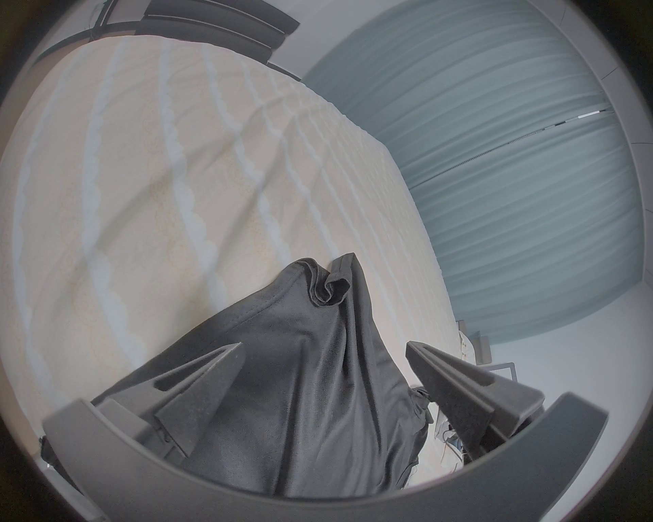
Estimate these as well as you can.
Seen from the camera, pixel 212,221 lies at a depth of 125 millimetres.
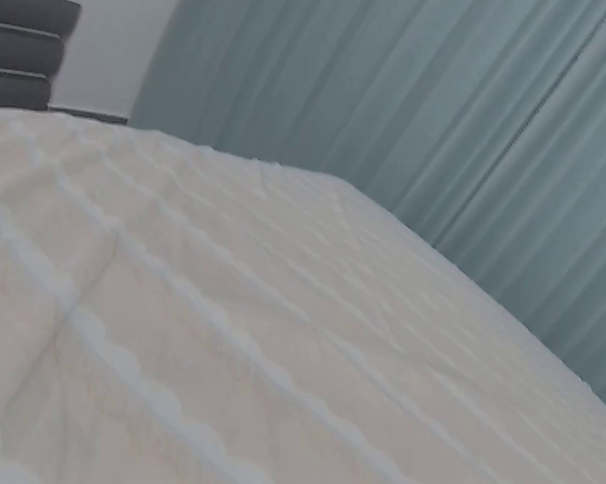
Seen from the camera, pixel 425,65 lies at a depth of 1286 millimetres.
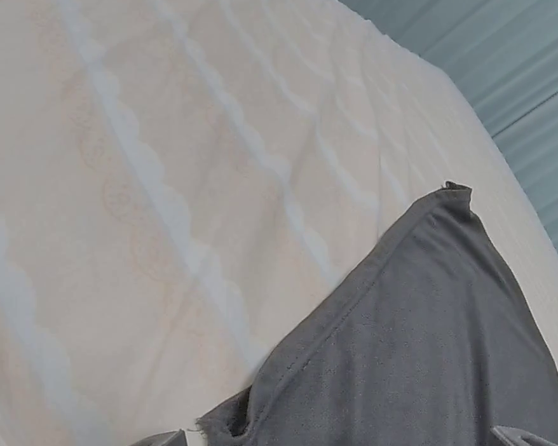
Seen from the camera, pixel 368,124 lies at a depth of 326 millimetres.
